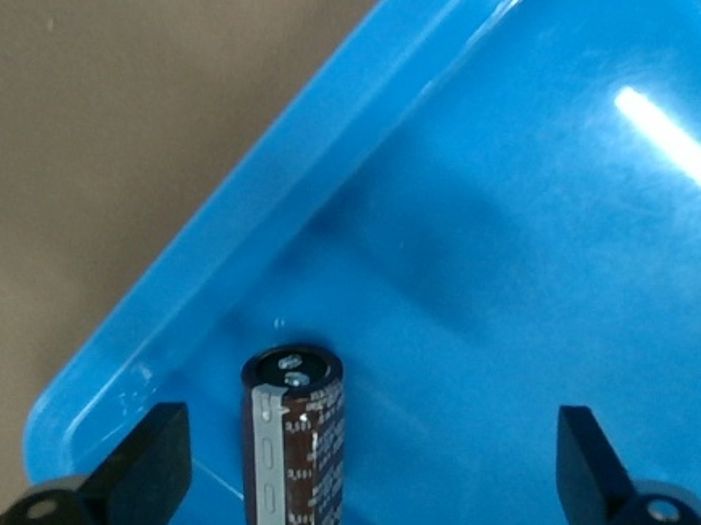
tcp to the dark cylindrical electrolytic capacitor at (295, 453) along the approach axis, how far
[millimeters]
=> 14 millimeters.
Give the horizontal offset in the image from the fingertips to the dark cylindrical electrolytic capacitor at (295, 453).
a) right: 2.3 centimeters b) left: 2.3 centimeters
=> b
